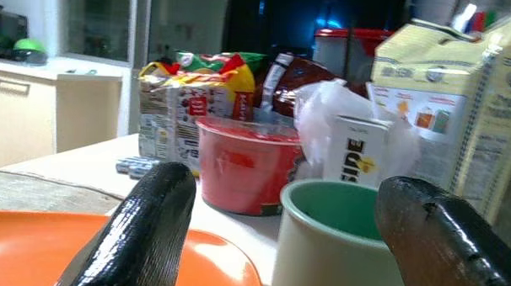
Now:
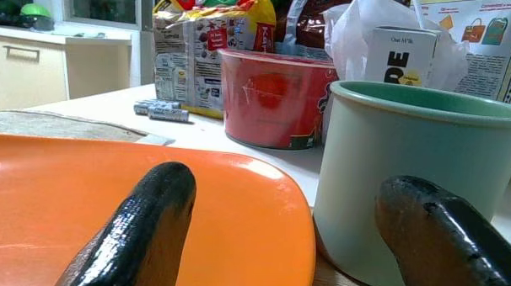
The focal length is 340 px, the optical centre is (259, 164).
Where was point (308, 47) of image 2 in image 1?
[282, 115]
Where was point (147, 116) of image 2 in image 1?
[128, 175]
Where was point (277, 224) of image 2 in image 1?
out of view
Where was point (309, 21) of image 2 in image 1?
[284, 92]
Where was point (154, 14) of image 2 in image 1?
[141, 77]
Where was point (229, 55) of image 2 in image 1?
[206, 130]
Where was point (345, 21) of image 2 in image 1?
[310, 108]
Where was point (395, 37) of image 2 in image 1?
[352, 127]
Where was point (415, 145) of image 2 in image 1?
[342, 266]
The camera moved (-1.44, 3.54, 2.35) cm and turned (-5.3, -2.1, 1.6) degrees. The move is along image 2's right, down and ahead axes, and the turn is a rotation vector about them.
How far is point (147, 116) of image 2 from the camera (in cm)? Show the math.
Match in image 1: (128, 175)
Lens distortion: small
With the camera's turn undone = (128, 175) rotated by (5.3, 2.1, -1.6) degrees = (142, 147)
Shift in y = 147 - 116 = 31 px
Pixels from centre = 147 - 164 = -17 px
Depth = (focal length × move down - pixels from centre × move ahead) / shift = (340 × 3.54 - (-17) × 2.35) / 31 = (1203.6 - (-39.95)) / 31 = 1243.55 / 31 = 40.1 cm
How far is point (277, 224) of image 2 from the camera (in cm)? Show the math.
Match in image 1: out of view, so can't triangulate
Estimated depth ≈ 16.8 cm
